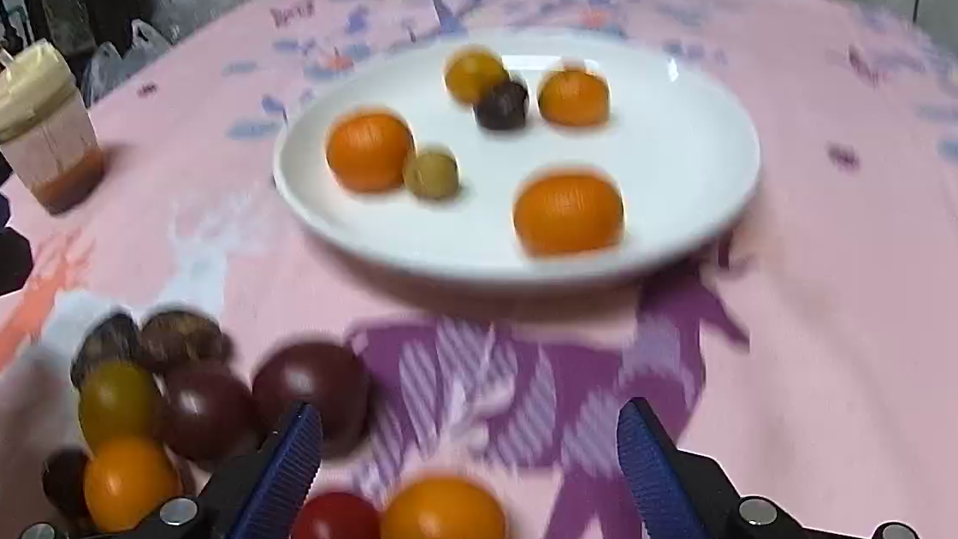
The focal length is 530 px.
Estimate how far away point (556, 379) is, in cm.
18.7
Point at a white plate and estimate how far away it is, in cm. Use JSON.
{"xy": [679, 142], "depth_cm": 27.6}
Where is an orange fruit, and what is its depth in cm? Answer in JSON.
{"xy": [564, 211], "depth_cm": 19.4}
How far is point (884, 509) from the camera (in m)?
0.125
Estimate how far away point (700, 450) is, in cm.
15.8
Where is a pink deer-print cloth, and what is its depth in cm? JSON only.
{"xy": [907, 335], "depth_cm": 17.0}
